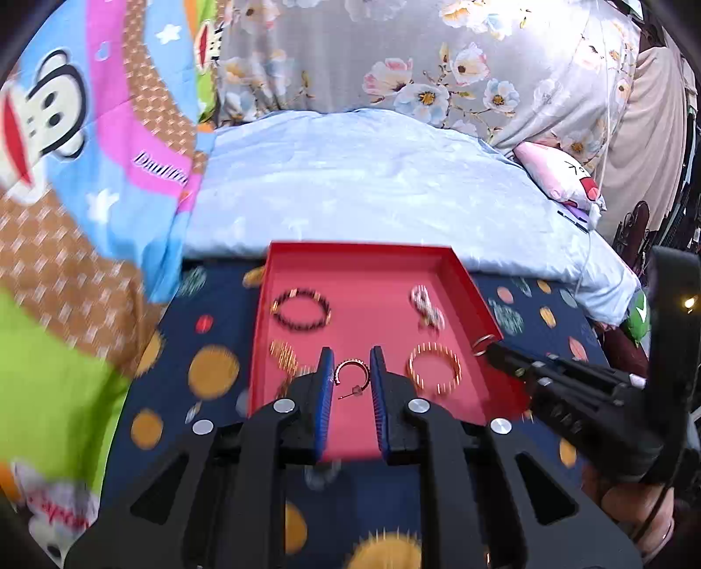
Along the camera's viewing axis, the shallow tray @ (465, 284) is 0.313 m out.
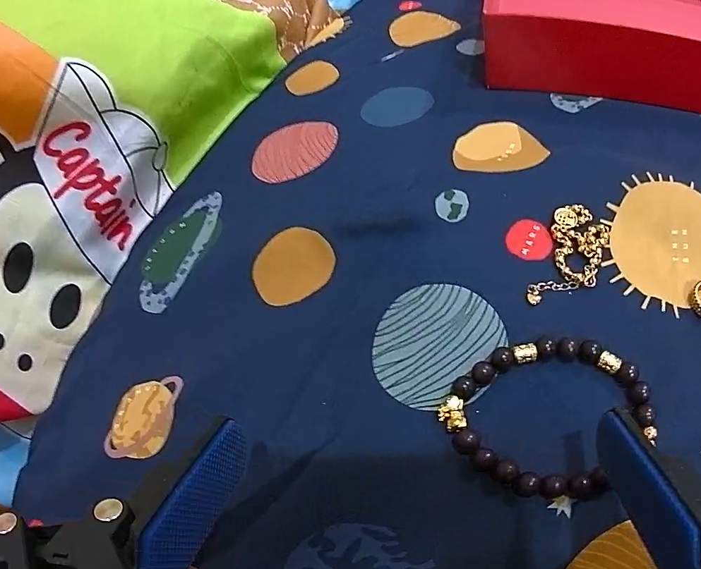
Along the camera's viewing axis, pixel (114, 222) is 0.226 m out.
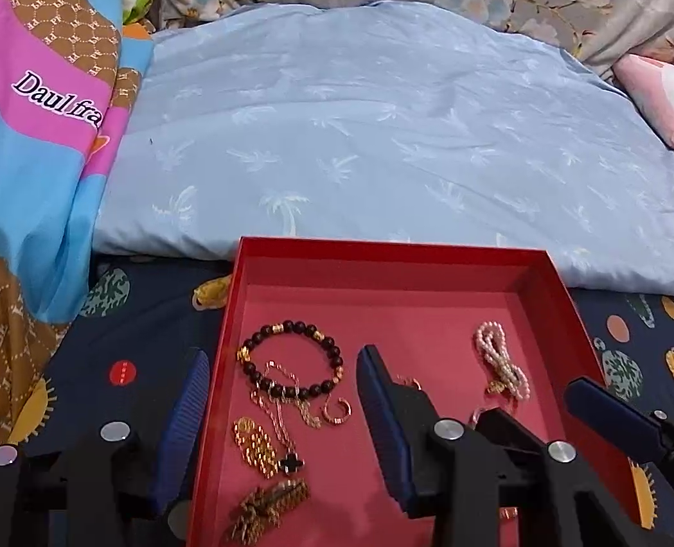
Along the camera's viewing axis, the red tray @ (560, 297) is 0.264 m out.
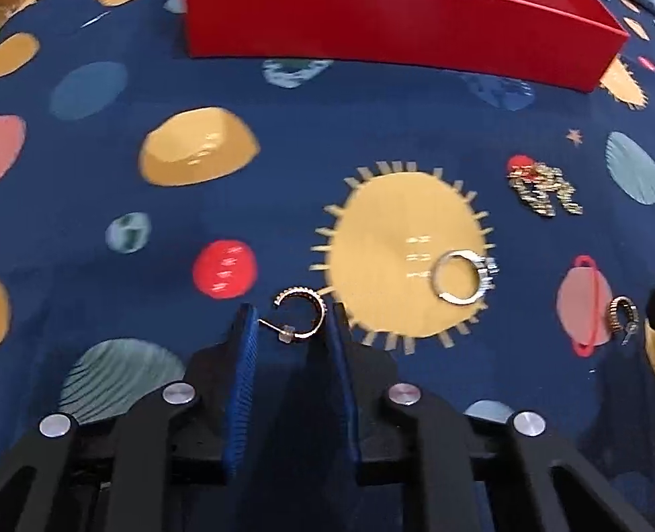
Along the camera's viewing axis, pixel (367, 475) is 0.071 m out.
